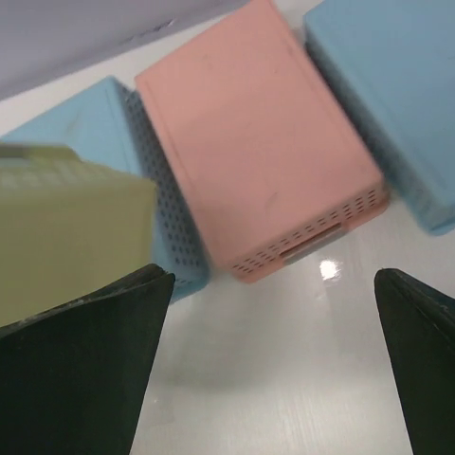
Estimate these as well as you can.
remaining TCP advance to the pink basket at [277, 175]: 7.9 inches.
